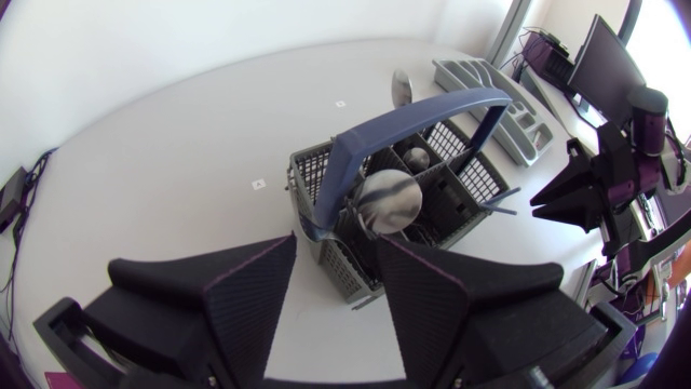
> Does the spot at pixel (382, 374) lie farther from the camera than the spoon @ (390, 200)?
yep
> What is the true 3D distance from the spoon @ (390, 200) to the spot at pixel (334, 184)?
The direct distance between the spoon @ (390, 200) and the spot at pixel (334, 184) works out to 1.5 inches.
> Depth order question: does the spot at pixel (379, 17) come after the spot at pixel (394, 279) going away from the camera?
yep
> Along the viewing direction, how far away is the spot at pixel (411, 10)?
The spot at pixel (411, 10) lies at roughly 26.8 inches from the camera.
